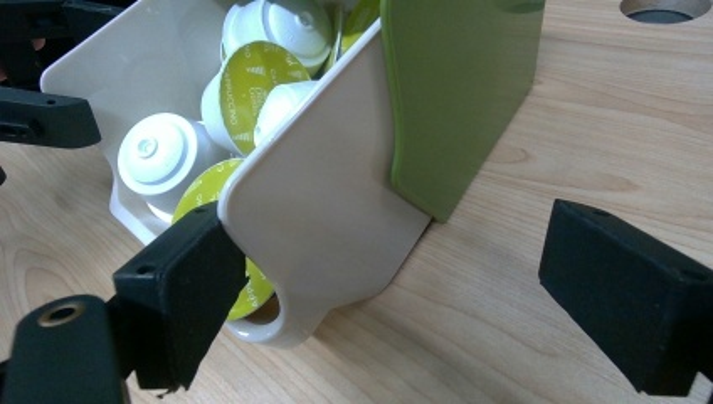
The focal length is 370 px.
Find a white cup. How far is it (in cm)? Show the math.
Pixel: (169, 152)
Opposite edges: (133, 189), (199, 123)
Apparent size = √((199 − 133)² + (189 − 123)²) = 93 px
Physical size ≈ 4.1 cm
Depth = focal length × physical size ÷ apparent size = 370 × 4.1 ÷ 93 = 16.3 cm
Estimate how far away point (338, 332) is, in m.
0.169
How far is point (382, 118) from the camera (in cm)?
11.6
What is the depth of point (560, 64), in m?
0.238
